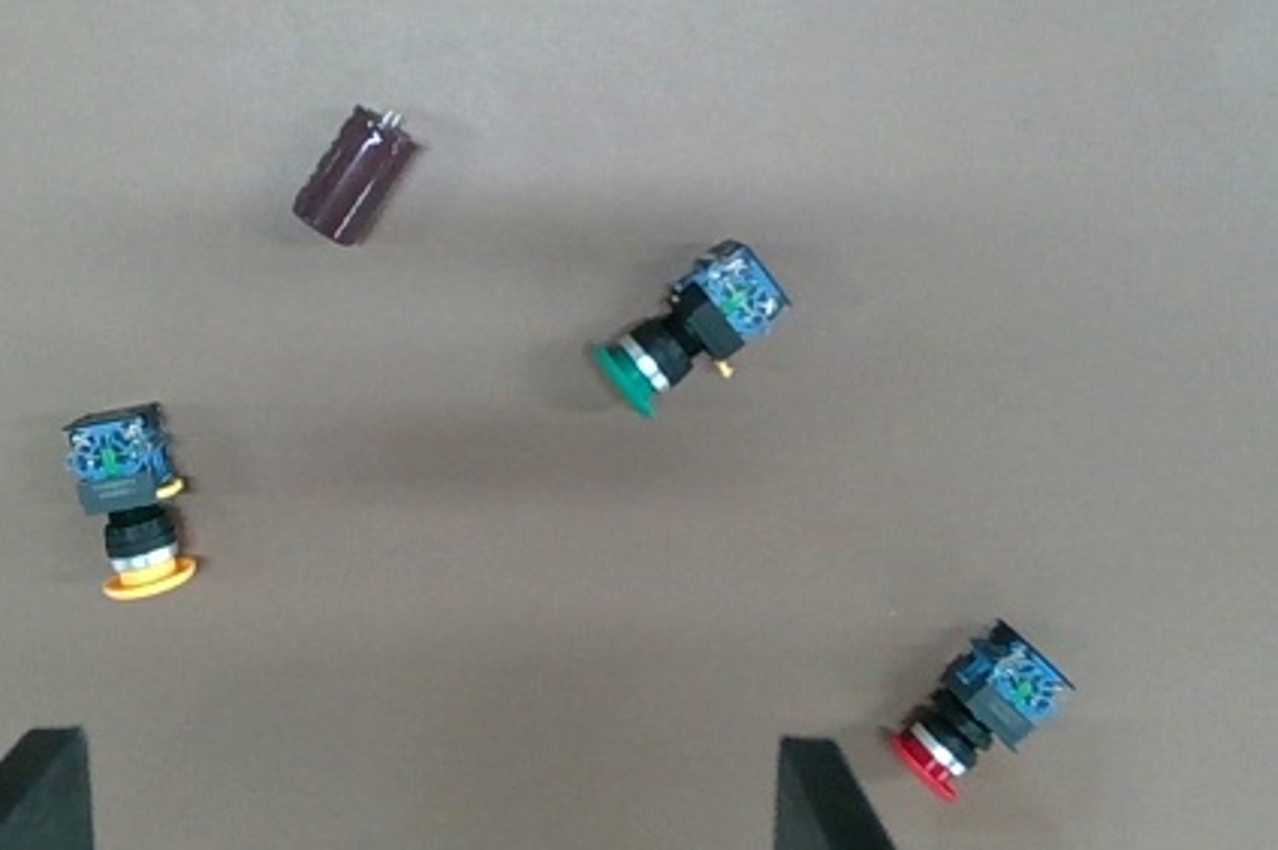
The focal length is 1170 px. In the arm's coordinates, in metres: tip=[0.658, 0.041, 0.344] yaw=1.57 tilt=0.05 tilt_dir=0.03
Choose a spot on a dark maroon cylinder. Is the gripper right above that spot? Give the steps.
Dark maroon cylinder: pixel (369, 158)
Where the gripper would land: (485, 342)
Gap right in the picture ≈ -0.044 m
Gap up in the picture ≈ 0.080 m
Picture right, in the arm's axes = (cos(yaw), sin(yaw)) = (cos(1.57), sin(1.57)) = (0.001, 1.000)
Picture up, in the arm's axes = (-sin(yaw), cos(yaw)) = (-1.000, 0.001)
Move = gap right × picture right + gap up × picture up = -0.044 × (0.001, 1.000) + 0.080 × (-1.000, 0.001) = (-0.080, -0.044) m
Target = tip + move = (0.658, 0.041) + (-0.080, -0.044) = (0.578, -0.003) m
Length of the move = √((-0.080)² + (-0.044)²) = 0.091 m
Lined up (within 0.02 m)? 0.091 ≥ 0.02, so no
